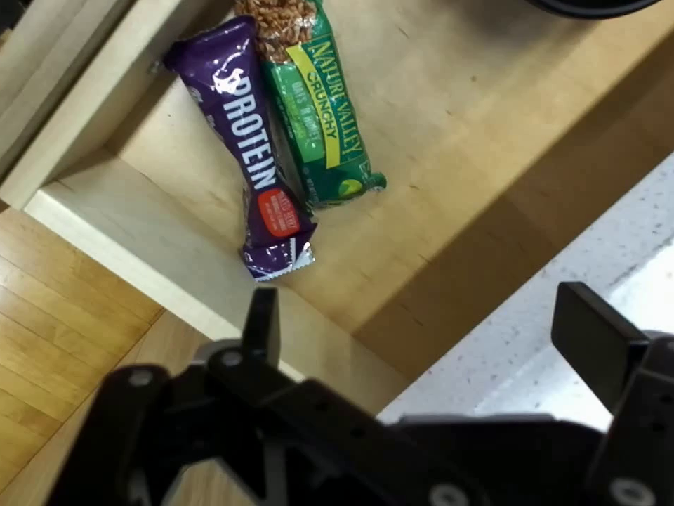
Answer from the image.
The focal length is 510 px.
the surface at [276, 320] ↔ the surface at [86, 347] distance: 113.5cm
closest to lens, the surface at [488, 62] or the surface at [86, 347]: the surface at [488, 62]
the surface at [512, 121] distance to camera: 31.1cm
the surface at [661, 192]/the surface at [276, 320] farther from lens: the surface at [661, 192]
